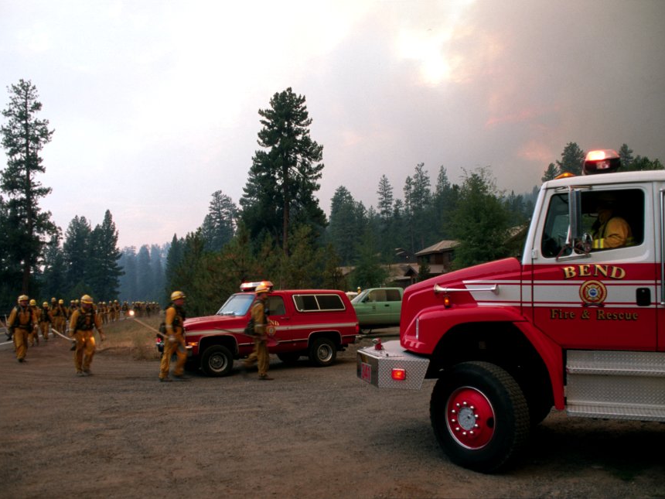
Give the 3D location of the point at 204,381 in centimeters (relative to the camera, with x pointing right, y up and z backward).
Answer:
(-281, -290, -1183)

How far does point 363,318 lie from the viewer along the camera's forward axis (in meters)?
21.5

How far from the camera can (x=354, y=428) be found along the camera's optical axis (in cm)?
729

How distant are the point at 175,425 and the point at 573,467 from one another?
506cm

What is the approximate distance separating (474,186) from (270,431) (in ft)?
120

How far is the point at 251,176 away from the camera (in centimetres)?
6077

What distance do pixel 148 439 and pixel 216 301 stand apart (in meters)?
15.0

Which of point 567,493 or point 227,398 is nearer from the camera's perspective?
point 567,493

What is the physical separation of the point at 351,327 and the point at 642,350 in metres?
9.99

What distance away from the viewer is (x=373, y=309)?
2155 centimetres

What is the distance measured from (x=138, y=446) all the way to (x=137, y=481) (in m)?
1.39

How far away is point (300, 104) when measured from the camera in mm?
50661

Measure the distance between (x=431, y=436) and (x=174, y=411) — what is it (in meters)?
4.13

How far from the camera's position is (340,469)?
5566mm

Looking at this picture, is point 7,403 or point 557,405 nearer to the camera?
point 557,405

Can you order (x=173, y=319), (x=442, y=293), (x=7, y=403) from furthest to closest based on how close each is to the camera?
(x=173, y=319) > (x=7, y=403) > (x=442, y=293)

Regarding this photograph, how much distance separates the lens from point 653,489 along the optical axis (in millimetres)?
4931

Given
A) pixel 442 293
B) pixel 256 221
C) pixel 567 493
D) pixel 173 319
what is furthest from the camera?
pixel 256 221

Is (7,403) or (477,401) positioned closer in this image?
(477,401)

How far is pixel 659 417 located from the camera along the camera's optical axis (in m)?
4.77

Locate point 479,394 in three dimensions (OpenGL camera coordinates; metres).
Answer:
(1.46, -1.45, -5.45)

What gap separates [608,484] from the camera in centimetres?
510

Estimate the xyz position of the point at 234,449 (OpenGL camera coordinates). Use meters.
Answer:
(-1.15, -2.33, -6.32)
